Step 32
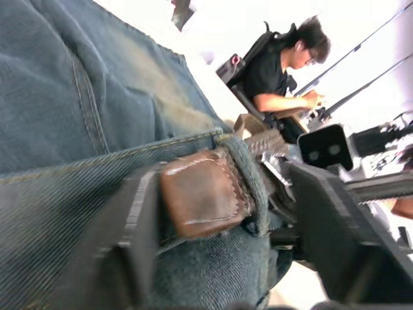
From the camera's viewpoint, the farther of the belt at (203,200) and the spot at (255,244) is the spot at (255,244).
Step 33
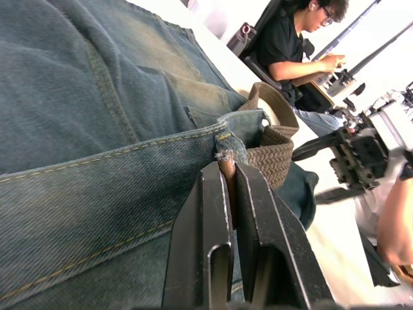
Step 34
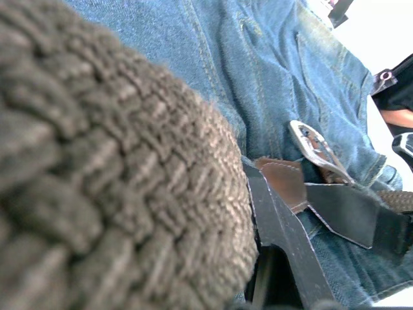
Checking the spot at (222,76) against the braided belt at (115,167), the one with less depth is the braided belt at (115,167).
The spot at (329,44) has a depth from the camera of 35 cm.
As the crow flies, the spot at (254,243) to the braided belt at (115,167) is 4 cm.
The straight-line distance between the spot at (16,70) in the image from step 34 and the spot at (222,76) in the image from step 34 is 14 cm.
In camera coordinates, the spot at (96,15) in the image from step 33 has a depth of 25 cm.
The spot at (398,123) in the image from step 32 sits 20 cm from the camera.
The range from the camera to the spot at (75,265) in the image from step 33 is 9 cm.
